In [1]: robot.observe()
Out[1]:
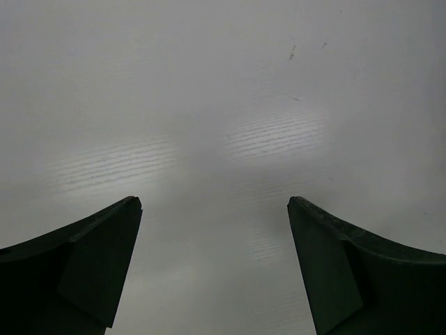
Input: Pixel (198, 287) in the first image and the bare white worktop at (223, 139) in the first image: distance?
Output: 17.1 centimetres
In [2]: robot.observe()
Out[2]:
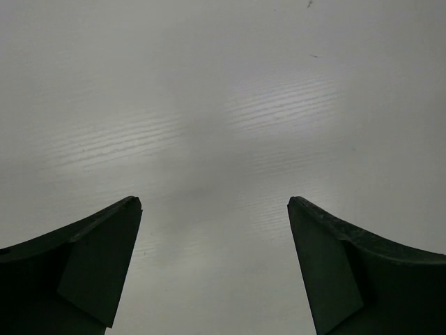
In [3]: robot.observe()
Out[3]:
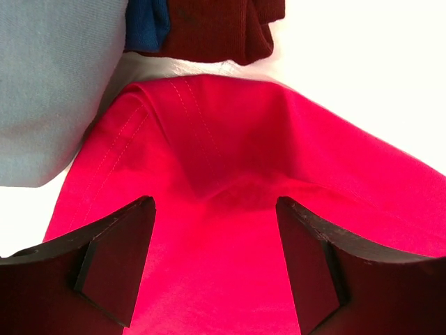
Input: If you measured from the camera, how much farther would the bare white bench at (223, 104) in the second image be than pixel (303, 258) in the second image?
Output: 14.2 centimetres
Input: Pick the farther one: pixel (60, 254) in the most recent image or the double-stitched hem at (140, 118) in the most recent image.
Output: the double-stitched hem at (140, 118) in the most recent image
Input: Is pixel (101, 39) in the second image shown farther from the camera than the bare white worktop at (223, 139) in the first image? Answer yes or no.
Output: no
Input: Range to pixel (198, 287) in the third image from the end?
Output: 31.3 centimetres
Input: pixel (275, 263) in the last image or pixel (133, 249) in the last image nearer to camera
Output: pixel (133, 249) in the last image
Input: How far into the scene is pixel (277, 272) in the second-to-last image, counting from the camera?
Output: 29.8 centimetres
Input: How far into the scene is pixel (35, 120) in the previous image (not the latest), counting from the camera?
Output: 24.9 centimetres
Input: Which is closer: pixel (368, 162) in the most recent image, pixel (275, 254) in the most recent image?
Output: pixel (368, 162) in the most recent image
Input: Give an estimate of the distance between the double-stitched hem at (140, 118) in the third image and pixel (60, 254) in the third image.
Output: 9.7 centimetres
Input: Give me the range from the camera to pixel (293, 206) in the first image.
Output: 14.5 centimetres
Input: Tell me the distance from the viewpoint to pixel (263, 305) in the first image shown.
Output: 32.4 centimetres
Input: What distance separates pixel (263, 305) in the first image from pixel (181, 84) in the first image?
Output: 27.3 centimetres
